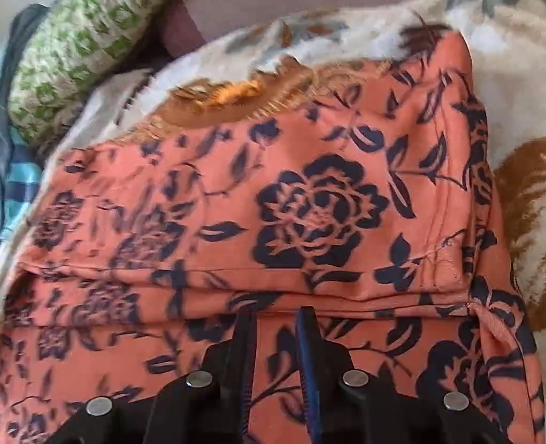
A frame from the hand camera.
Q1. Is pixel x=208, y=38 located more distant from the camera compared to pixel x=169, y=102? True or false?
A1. True

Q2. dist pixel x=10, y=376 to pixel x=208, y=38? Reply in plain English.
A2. Around 505 mm.

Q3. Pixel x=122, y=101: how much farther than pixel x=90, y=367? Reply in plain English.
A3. Pixel x=122, y=101 sits 237 mm further back.

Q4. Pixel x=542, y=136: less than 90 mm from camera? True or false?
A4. False

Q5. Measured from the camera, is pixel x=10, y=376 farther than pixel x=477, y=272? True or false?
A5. True

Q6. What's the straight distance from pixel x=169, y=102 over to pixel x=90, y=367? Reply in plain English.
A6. About 276 mm apart.

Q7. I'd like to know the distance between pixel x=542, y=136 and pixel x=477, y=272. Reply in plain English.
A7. 128 mm or so.

